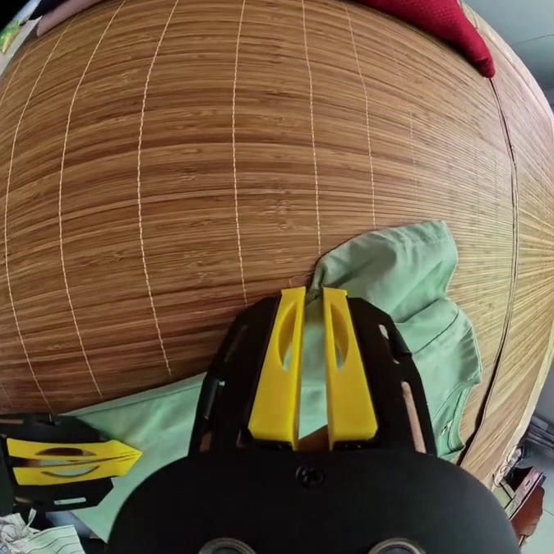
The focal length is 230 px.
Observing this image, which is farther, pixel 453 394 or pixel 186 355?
pixel 453 394

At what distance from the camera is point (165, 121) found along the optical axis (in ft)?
0.428

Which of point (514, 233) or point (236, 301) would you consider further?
point (514, 233)

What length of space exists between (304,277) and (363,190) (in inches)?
3.33

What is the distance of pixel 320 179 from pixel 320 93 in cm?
7.9

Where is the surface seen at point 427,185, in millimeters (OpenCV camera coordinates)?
(140, -93, 181)

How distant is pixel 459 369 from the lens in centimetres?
21.2

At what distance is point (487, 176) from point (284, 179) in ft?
0.916

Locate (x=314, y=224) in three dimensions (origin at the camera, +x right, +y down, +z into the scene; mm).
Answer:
(26, -37, 160)

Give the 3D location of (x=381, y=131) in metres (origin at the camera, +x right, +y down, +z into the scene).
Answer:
(0.085, -0.131, 0.165)

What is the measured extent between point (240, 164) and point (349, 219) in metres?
0.088

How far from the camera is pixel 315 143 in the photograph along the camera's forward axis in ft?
0.508

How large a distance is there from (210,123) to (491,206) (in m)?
0.333

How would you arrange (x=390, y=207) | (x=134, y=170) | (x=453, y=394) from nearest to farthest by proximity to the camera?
(x=134, y=170) → (x=390, y=207) → (x=453, y=394)

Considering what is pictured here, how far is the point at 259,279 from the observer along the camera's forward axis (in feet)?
0.507

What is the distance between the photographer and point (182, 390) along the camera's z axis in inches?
5.56

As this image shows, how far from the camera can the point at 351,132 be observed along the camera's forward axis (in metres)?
0.160

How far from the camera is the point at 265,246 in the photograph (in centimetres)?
15.4

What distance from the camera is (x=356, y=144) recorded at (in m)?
0.162

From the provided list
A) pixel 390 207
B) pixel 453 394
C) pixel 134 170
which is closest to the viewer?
pixel 134 170

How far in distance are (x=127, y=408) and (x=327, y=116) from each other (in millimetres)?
265

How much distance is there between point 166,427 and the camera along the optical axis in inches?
5.49

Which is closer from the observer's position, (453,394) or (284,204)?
(284,204)
